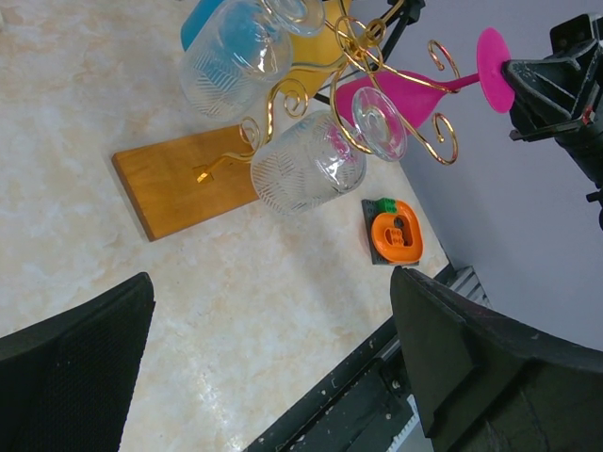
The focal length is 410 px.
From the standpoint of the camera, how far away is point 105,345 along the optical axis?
102 mm

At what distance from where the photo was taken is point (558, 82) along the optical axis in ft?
1.339

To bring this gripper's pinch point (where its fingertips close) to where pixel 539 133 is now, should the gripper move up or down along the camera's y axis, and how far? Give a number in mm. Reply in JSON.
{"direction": "up", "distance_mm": 114}

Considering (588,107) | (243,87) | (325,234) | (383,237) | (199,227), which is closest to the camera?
(243,87)

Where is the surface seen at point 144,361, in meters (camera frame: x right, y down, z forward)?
(-0.184, 0.159, 0.465)

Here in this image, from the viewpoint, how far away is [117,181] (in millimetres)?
508

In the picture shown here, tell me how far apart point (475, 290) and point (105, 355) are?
965 millimetres

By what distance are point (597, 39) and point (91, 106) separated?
592 millimetres

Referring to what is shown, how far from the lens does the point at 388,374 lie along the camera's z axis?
2.275 ft

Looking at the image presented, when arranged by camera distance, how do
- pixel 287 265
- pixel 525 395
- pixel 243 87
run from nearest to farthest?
pixel 525 395 < pixel 243 87 < pixel 287 265

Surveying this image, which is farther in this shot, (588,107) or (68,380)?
(588,107)

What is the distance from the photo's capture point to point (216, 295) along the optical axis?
54.8 centimetres

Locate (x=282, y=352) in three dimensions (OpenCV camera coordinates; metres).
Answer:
(-0.029, 0.183, 0.586)

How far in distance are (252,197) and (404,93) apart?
0.289 meters

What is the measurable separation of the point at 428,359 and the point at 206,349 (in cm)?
44.7

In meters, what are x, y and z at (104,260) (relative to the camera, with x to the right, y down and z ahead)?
(-0.235, 0.041, 0.470)

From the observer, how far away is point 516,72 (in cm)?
38.2

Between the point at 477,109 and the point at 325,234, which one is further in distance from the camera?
the point at 477,109

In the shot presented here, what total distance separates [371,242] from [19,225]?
559 millimetres

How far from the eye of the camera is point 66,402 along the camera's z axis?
8.3cm

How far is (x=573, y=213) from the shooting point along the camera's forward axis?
0.796 m

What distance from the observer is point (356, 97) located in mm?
280

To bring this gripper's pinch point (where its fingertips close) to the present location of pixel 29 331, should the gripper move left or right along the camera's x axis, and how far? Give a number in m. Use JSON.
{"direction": "left", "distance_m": 0.050}

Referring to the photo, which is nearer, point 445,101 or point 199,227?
point 199,227

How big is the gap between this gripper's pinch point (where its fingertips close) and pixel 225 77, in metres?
0.208

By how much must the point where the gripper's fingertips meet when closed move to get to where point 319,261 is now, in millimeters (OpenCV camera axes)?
(39, 40, 536)

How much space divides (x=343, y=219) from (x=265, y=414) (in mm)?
360
